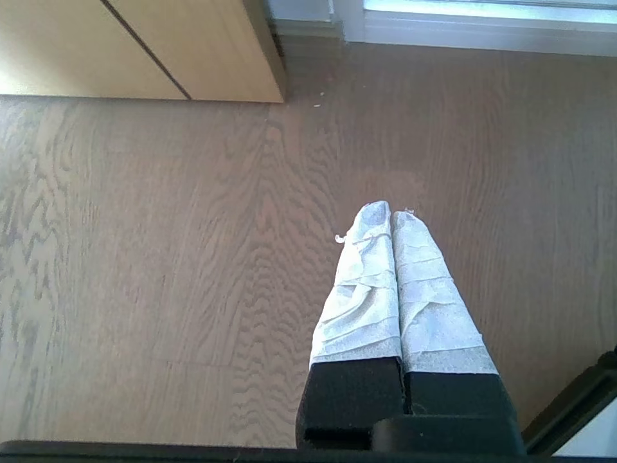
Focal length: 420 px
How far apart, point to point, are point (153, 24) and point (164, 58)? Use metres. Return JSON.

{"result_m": 0.07}

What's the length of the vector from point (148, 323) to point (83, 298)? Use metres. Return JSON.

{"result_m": 0.11}

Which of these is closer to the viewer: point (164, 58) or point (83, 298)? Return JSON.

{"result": "point (164, 58)"}

